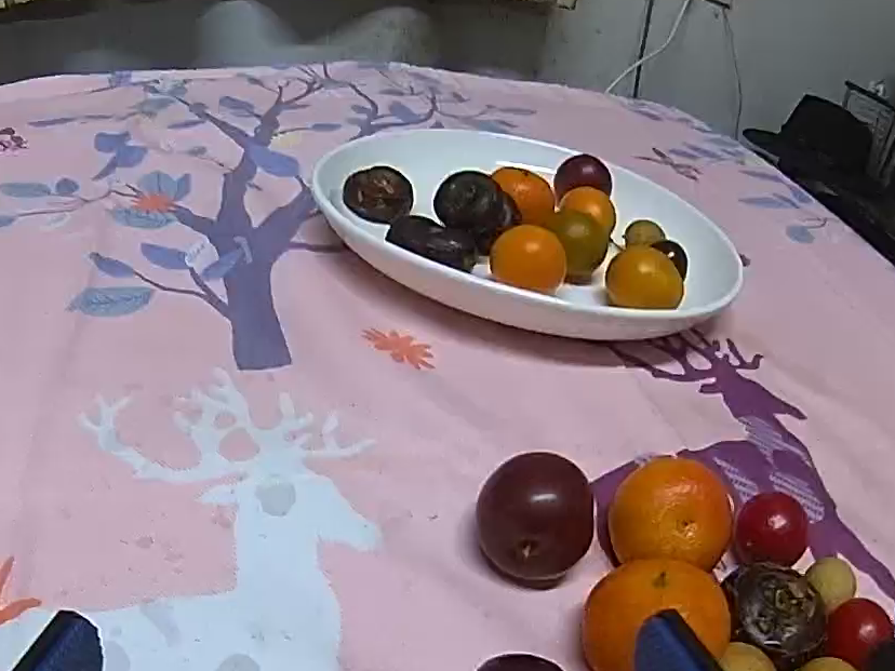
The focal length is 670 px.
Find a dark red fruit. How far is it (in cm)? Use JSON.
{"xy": [534, 507], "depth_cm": 19.1}
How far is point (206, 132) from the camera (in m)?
0.465
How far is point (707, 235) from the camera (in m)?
0.373
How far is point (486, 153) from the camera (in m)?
0.445
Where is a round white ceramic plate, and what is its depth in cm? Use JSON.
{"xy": [426, 156], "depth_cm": 43.2}
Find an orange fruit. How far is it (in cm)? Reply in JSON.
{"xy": [642, 590], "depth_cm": 16.8}
